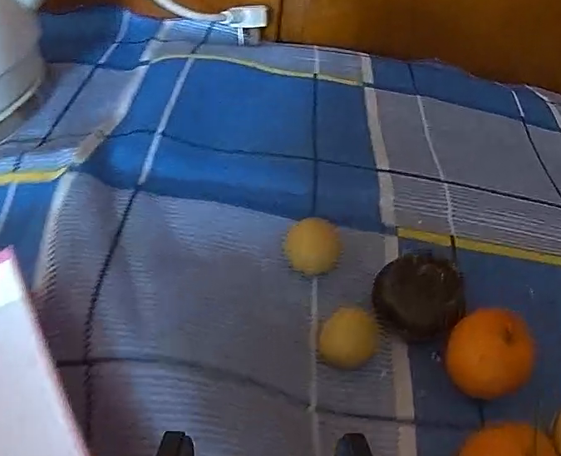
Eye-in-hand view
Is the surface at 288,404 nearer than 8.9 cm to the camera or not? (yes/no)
no
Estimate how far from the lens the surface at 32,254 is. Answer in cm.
~22.0 cm
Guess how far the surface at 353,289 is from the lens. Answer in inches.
~9.4 in
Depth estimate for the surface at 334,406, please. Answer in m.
~0.194 m
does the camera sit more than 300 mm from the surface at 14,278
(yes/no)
no
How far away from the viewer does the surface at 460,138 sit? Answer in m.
~0.344 m
